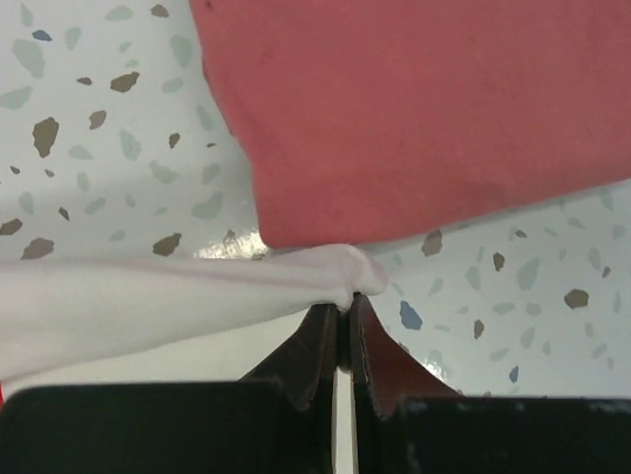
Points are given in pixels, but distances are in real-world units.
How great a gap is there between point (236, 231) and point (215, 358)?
0.266 ft

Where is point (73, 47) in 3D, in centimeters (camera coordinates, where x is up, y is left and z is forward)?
(11.9, 15.2, 30.2)

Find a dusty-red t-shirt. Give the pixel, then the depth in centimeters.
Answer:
(456, 92), 23.0 centimeters

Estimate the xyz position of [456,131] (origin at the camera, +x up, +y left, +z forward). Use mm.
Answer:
(53, -71, 229)

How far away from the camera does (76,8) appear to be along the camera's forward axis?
11.99 inches

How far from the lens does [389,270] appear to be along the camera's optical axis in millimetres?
305

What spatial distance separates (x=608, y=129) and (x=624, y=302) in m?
0.15

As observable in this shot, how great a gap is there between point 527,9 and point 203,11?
0.540 ft

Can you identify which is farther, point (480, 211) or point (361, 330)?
point (480, 211)

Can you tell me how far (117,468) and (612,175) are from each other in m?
0.28

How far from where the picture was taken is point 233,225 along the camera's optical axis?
0.986ft

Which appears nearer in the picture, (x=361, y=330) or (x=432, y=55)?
(x=361, y=330)

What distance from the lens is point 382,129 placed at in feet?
0.75

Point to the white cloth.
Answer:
(140, 303)

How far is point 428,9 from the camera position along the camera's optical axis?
9.20 inches

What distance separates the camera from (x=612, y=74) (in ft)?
0.77

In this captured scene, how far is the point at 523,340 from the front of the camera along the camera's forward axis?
30.8 centimetres

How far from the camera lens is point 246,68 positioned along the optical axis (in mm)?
230

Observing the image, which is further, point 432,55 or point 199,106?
point 199,106
